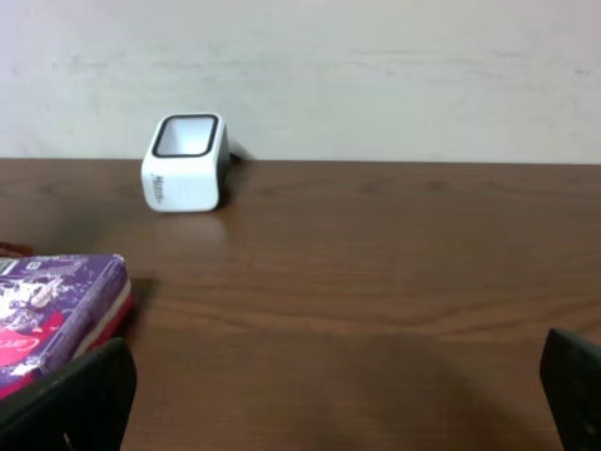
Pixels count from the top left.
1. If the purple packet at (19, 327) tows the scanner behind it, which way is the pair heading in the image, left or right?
left
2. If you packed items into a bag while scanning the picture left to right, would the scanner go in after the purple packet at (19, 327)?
yes
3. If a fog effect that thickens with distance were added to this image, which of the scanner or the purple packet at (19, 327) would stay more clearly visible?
the purple packet
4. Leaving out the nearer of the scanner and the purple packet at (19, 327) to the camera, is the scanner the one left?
yes
